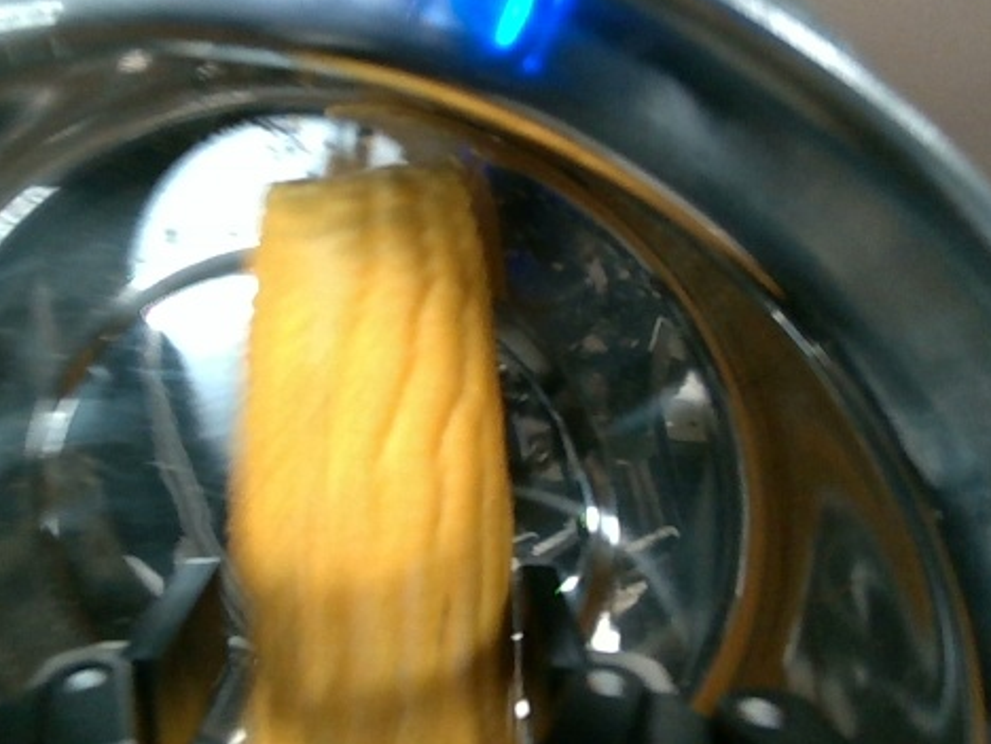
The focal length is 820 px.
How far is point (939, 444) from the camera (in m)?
0.138
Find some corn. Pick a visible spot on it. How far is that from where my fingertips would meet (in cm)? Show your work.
Where the fingertips would meet: at (374, 607), depth ≈ 16.4 cm
Corn: at (371, 475), depth ≈ 14.1 cm
Ahead = object depth - fingertip depth = 14.1 - 16.4 = -2.3 cm
Right of the fingertips ≈ 0.1 cm
Down from the fingertips ≈ -3.1 cm
Distance = √(ahead² + right² + down²) = √((-2.3)² + 0.1² + (-3.1)²) = 3.9 cm
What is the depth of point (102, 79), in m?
0.155
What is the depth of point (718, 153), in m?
0.133
